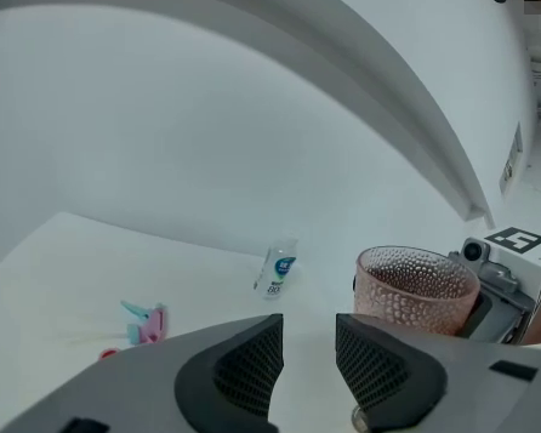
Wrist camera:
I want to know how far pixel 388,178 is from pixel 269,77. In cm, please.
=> ~58.4 centimetres.
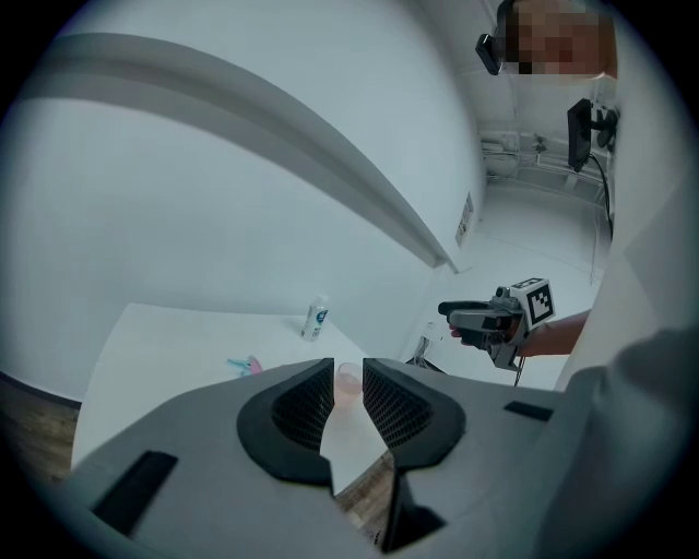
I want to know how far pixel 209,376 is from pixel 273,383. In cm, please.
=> ~37.9 centimetres.
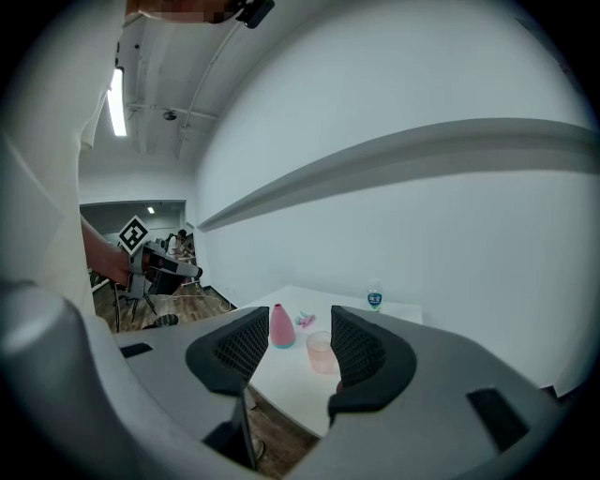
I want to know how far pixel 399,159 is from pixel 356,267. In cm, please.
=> ~58.5 centimetres.
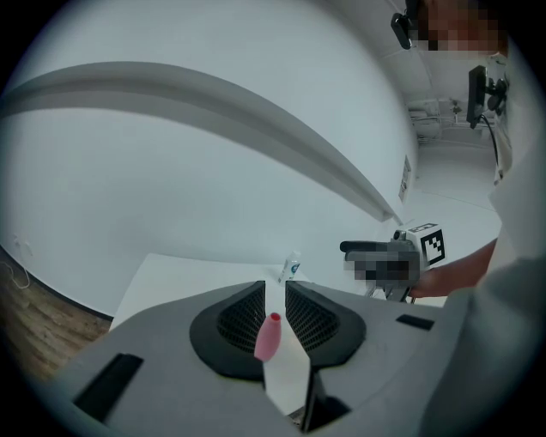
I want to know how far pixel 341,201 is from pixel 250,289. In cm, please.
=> ~102.5 centimetres.
